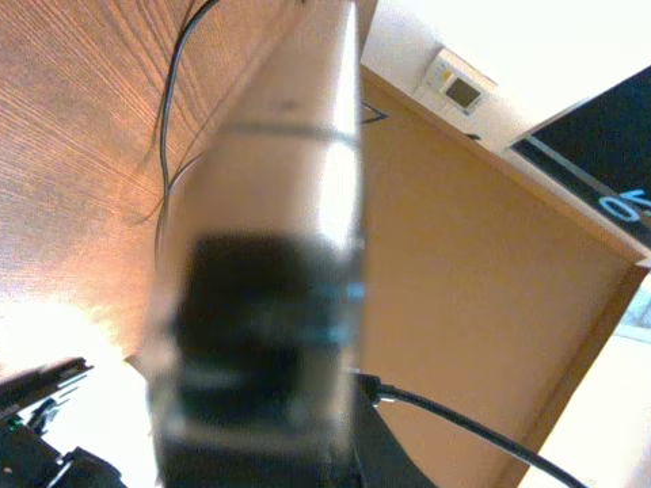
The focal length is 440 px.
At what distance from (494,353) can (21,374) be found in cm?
81.3

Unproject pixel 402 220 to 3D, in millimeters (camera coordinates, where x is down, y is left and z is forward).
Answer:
(-50, -162, 940)

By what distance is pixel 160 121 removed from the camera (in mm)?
359

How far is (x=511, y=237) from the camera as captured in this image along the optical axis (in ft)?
3.090

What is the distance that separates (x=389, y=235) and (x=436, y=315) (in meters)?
0.190

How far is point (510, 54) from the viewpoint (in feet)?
2.282

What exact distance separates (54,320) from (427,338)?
0.687 metres

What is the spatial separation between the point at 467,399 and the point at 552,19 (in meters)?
0.688

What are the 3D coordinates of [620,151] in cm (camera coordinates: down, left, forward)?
(-16.0, -50.9, 76.4)

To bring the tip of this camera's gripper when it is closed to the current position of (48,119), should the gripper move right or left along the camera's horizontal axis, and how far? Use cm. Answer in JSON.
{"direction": "left", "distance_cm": 15.4}

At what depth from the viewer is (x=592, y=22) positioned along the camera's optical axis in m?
0.563

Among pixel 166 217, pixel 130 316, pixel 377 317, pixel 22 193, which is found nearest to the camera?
pixel 22 193

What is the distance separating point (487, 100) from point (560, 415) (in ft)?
2.093

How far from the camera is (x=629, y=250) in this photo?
948mm

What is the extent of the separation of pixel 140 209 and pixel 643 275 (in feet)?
3.262

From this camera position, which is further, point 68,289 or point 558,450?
point 558,450

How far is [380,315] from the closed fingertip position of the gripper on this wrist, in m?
0.829

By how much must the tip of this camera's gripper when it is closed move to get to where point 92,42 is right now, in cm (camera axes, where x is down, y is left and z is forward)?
(-14.4, 12.5, 14.2)

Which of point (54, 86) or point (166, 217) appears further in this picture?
point (166, 217)

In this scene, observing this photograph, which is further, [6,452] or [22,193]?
[6,452]

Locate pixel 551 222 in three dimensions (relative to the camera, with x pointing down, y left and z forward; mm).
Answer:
(-45, -484, 950)

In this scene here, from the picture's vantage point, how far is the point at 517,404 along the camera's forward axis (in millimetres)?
899

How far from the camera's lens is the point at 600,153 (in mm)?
804

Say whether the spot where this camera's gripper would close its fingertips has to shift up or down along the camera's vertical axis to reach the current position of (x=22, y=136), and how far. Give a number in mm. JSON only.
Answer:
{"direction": "up", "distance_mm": 93}

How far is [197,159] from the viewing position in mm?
483

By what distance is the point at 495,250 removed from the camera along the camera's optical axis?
93.6 cm

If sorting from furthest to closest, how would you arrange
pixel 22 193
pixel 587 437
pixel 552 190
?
1. pixel 587 437
2. pixel 552 190
3. pixel 22 193
